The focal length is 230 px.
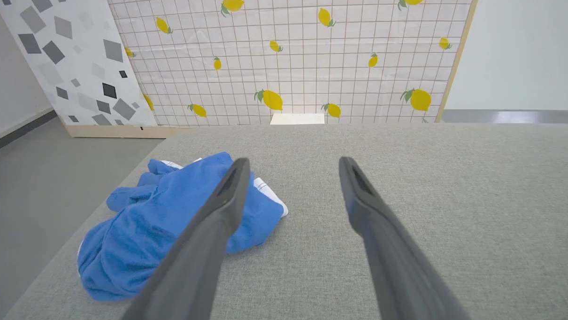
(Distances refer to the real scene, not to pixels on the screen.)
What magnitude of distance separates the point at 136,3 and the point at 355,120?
921mm

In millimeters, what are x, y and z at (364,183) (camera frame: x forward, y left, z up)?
(99, -34, -10)

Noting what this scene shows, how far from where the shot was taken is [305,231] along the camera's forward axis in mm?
254

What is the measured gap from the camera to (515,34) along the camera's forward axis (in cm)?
83.8

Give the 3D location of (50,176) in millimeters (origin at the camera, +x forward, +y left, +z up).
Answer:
(982, 1038, -77)

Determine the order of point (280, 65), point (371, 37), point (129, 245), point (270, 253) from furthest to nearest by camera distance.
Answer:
point (280, 65)
point (371, 37)
point (270, 253)
point (129, 245)

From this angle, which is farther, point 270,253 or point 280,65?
point 280,65

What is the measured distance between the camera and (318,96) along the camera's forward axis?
0.912 meters

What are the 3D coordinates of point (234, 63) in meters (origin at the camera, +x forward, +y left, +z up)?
(0.865, 0.194, 0.372)

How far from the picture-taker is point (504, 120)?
106.0 cm

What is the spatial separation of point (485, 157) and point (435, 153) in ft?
0.225

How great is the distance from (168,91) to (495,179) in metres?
1.076

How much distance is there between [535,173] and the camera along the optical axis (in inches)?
11.59

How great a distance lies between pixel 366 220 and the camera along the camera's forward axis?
0.087 meters

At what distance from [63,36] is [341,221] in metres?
1.251

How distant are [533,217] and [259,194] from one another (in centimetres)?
30.3

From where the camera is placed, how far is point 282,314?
0.646 feet

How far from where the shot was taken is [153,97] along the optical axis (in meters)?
0.991

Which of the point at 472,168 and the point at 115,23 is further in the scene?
the point at 115,23

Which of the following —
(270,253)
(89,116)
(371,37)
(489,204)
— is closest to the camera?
(270,253)

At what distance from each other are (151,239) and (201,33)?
830 millimetres

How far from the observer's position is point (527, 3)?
770 mm
